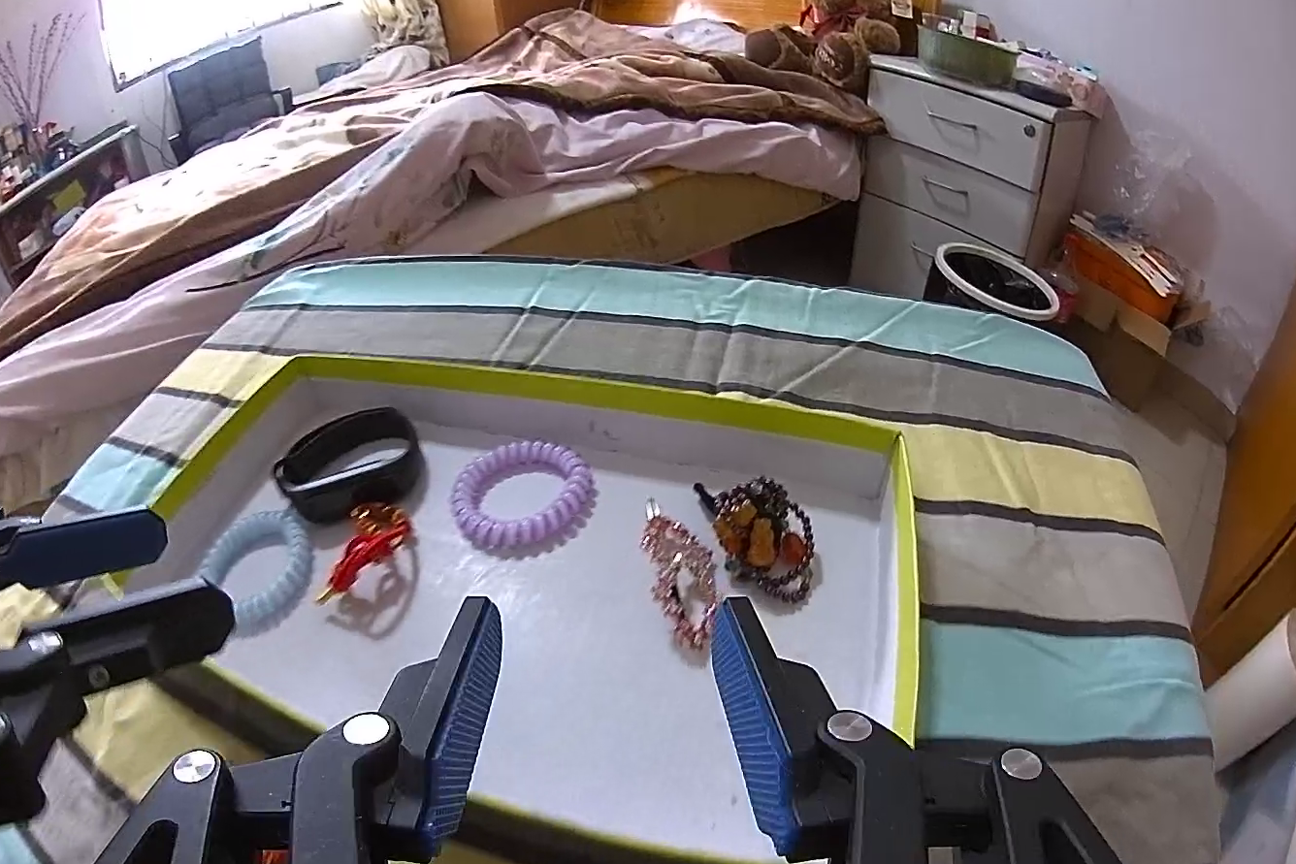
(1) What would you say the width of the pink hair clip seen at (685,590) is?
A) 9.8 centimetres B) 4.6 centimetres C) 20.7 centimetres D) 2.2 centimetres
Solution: D
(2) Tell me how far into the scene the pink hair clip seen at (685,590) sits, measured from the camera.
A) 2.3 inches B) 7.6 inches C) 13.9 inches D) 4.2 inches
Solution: B
